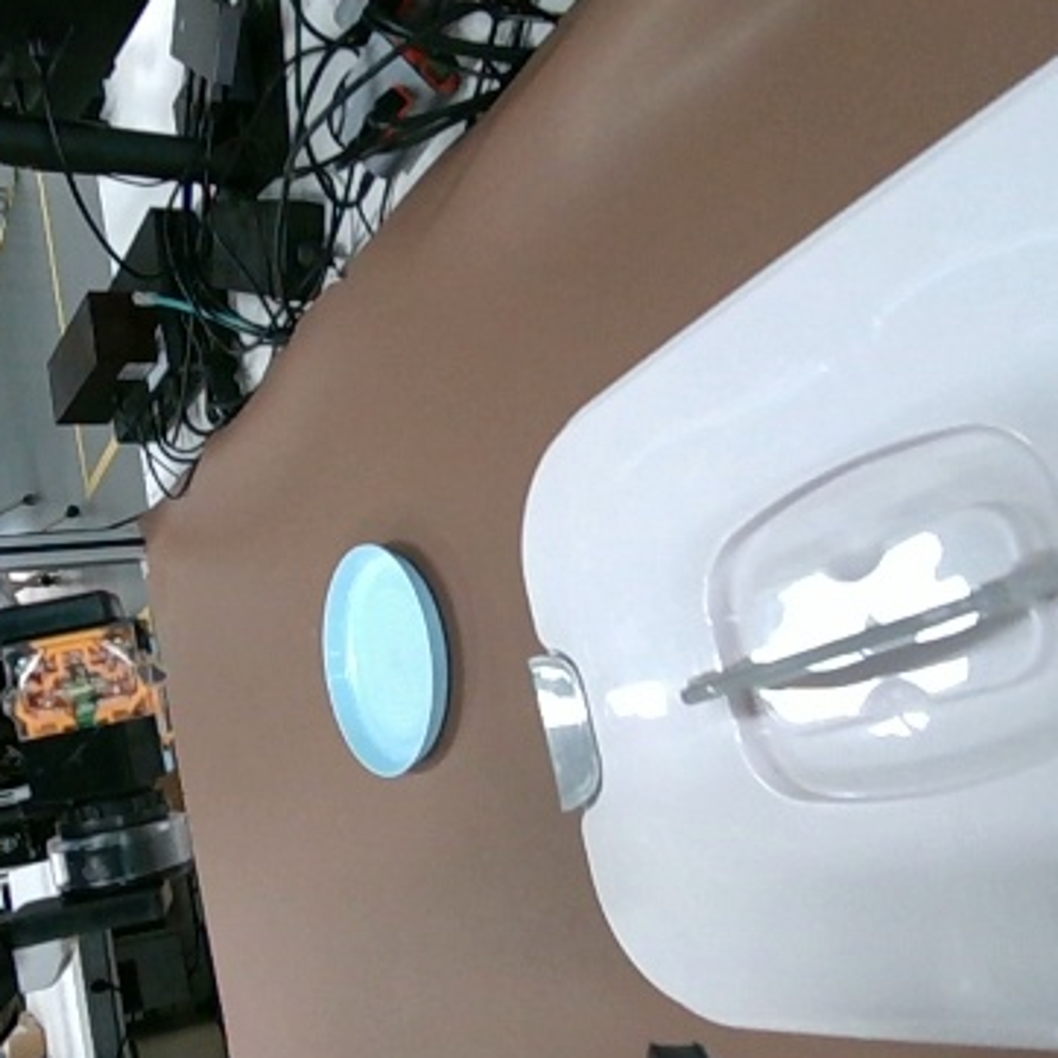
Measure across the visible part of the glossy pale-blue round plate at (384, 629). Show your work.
Actual size ≈ 18.4 cm
Edges: (385, 550), (385, 775)
Size in the image = 775 - 550 = 225 px
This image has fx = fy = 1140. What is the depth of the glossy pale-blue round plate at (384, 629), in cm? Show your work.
Distance from the camera = focal length · actual size / size in the image = 1140 · 18.4 / 225 = 93.2 cm
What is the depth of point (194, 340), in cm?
115.7
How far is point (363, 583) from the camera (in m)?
0.924
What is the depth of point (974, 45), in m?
0.441
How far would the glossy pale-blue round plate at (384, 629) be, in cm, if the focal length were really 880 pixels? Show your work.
Distance from the camera = focal length · actual size / size in the image = 880 · 18.4 / 225 = 72.0 cm
